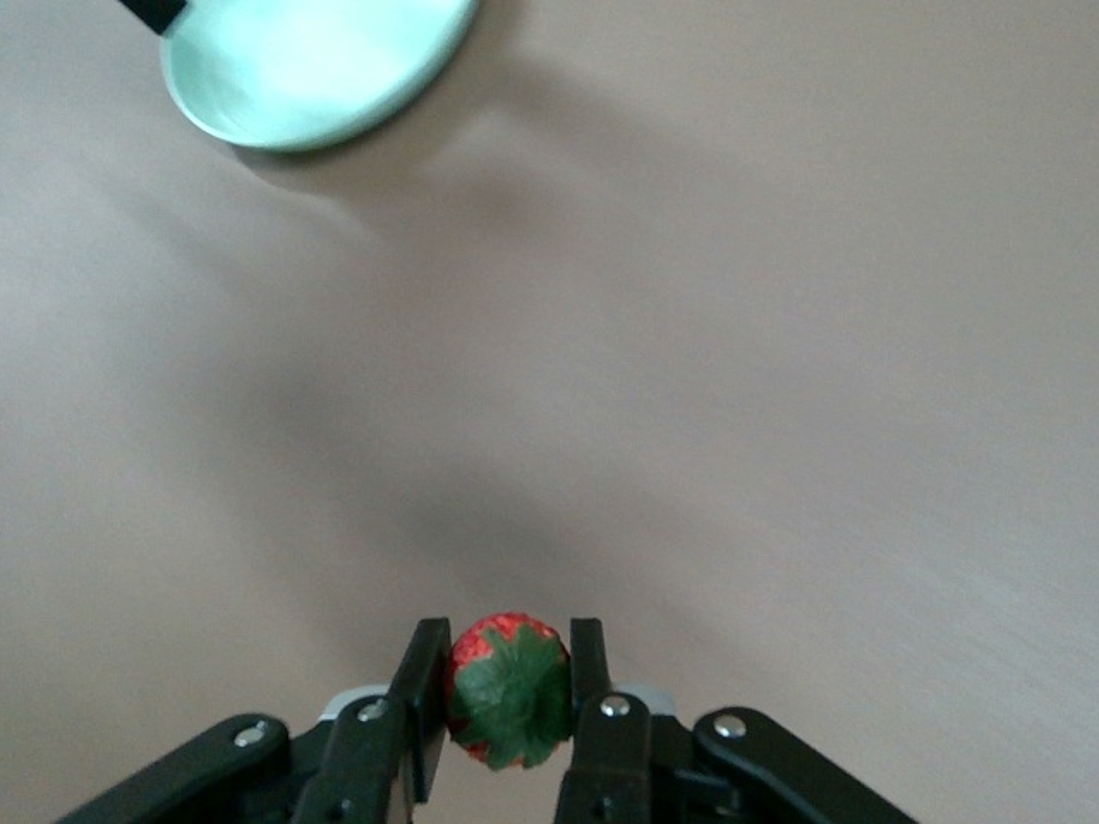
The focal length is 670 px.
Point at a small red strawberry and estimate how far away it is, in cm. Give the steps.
Location: (509, 704)
Edge pixels: (505, 613), (510, 764)
Span in pixels = sqrt((510 - 505)^2 + (764 - 613)^2) = 151 px
Actual span ≈ 3.0 cm
Distance = focal length * actual span / span in pixels = 670 * 3.0 / 151 = 13.3 cm
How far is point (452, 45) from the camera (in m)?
0.322
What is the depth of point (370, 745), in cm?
10.7
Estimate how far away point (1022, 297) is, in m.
0.224
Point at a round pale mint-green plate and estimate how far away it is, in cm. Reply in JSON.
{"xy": [277, 76], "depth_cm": 35.7}
